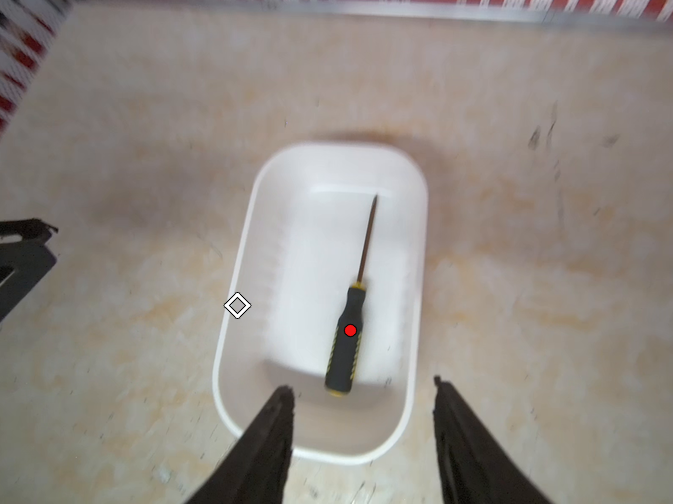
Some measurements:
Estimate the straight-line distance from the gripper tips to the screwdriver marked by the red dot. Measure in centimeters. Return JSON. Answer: {"result_cm": 17.4}
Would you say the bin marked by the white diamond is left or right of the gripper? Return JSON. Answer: {"result": "left"}
